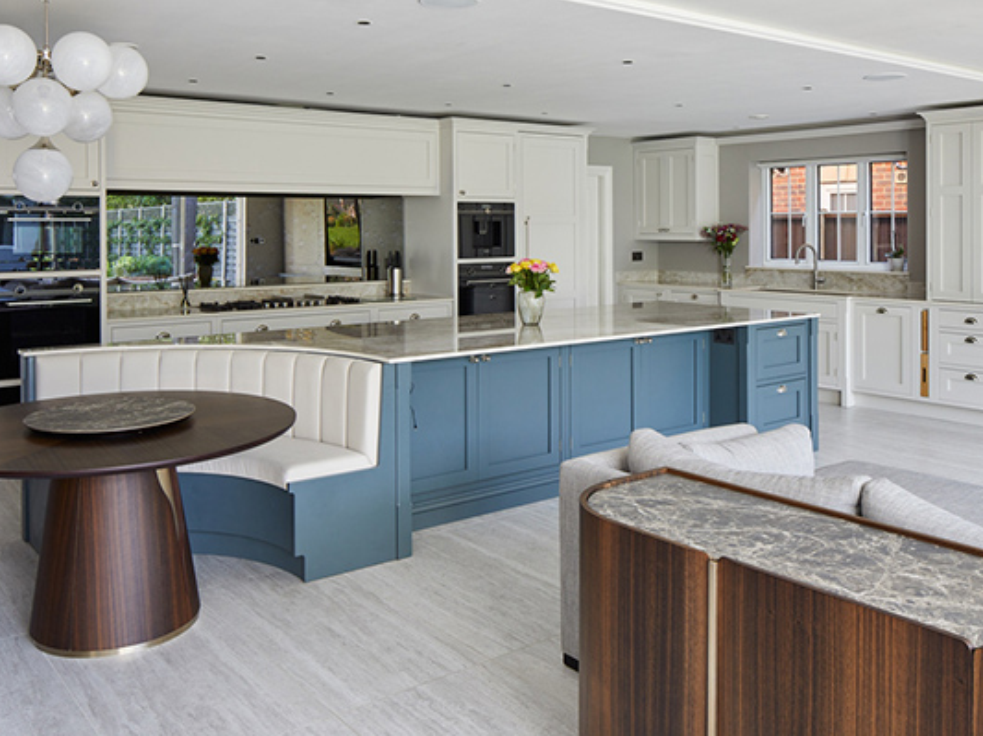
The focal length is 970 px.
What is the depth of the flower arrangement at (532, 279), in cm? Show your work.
Endpoints: (506, 271), (558, 271)
Real size: about 27.3 cm
Apparent size = 558 - 506 = 52 px
Distance from the camera = focal length * real size / apparent size = 970 * 27.3 / 52 = 509.2 cm
